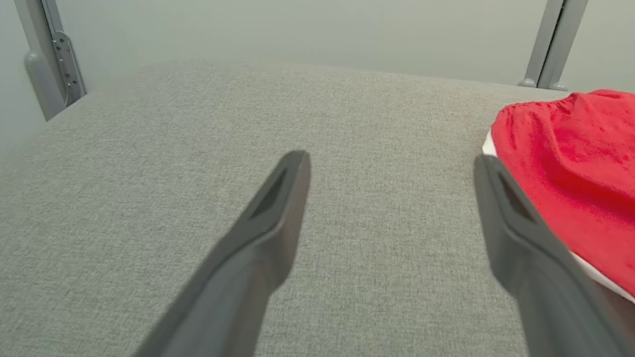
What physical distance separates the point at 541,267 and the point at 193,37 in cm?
89.8

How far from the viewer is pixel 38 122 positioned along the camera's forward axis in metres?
0.82

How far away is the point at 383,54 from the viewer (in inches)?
32.12

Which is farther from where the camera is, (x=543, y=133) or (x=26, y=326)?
(x=543, y=133)

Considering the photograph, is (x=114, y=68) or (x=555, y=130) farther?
(x=114, y=68)

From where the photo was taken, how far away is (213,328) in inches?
2.70

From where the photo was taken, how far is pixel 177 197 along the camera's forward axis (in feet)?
0.96

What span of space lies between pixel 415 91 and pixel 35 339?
36.2 cm

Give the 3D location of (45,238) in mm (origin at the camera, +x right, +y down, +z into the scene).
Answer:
(-162, 36, 271)

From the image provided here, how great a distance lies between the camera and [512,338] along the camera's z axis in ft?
0.68

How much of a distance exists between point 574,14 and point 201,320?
0.88m

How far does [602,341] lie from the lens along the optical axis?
5.6cm

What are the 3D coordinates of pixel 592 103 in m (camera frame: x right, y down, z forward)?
(0.213, -0.057, 0.287)

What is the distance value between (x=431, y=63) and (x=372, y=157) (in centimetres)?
56.7

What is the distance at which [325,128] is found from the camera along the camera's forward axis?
0.36 m

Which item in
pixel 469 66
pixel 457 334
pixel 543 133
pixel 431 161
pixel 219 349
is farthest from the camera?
pixel 469 66

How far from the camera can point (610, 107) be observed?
28.1 centimetres

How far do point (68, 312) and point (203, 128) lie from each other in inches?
6.92

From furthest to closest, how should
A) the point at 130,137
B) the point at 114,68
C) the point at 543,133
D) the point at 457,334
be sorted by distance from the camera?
the point at 114,68, the point at 130,137, the point at 543,133, the point at 457,334

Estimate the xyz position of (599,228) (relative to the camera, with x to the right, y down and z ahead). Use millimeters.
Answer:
(180, 33, 242)

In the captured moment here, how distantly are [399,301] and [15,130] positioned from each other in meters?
0.80

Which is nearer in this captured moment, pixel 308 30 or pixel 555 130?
pixel 555 130

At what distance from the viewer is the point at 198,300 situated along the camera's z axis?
7.1cm
